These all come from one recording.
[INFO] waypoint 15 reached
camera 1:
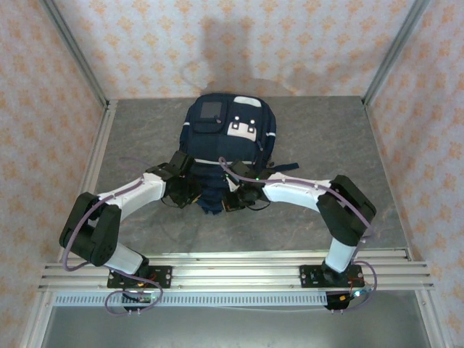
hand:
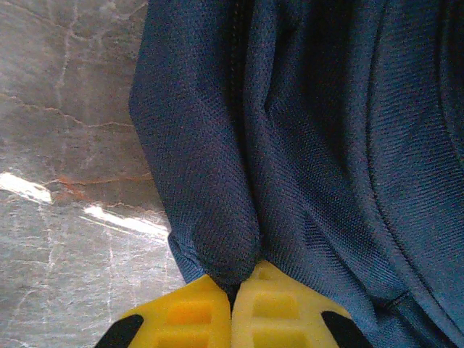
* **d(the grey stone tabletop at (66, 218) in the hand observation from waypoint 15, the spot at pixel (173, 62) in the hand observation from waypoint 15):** 65 millimeters.
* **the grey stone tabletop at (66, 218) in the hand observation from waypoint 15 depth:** 98 millimeters.
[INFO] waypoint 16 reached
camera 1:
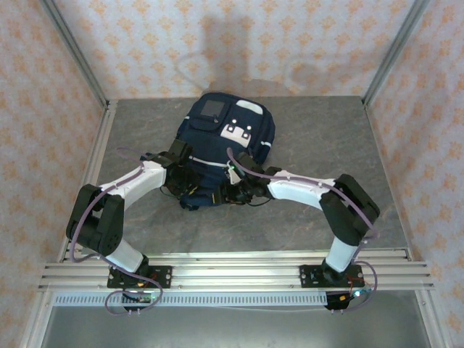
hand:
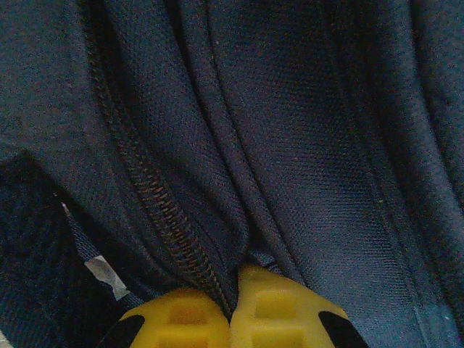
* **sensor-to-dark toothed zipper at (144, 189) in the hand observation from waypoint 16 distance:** 71 millimeters.
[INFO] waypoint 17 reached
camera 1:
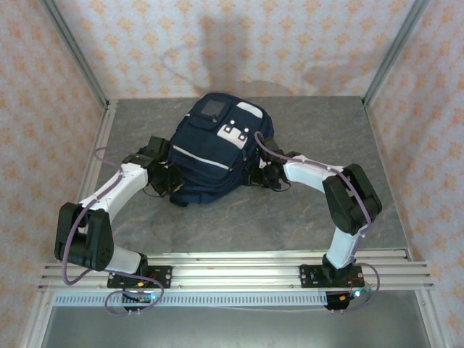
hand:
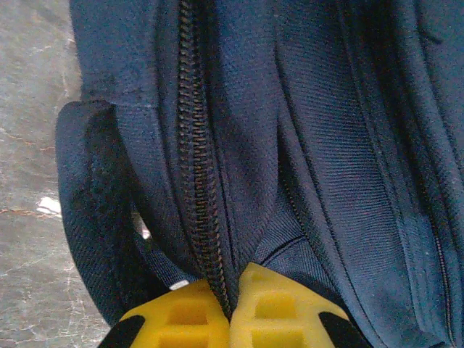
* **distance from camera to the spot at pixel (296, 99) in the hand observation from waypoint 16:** 73 millimeters.
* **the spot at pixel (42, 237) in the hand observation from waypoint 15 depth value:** 98 millimeters.
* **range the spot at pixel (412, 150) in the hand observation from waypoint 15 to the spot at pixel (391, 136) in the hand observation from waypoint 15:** 12 millimeters.
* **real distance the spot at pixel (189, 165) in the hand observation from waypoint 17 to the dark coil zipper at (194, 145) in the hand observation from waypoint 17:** 5 millimeters.
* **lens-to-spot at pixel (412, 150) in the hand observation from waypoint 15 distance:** 104 millimeters.
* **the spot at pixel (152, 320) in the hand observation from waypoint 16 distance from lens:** 62 millimeters.
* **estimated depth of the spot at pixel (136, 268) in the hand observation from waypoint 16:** 84 millimeters.
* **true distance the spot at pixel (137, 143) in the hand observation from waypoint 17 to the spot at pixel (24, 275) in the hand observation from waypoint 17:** 124 millimeters.
